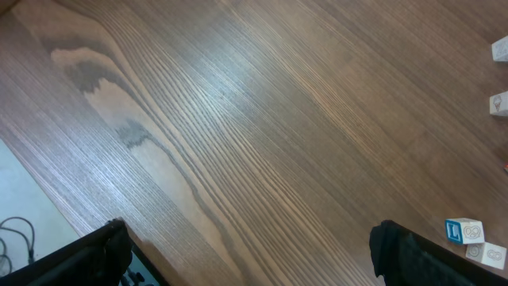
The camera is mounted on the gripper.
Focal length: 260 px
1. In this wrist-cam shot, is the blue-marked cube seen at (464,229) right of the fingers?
yes
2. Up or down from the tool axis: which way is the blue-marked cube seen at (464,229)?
down
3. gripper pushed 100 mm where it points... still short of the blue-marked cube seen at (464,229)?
yes
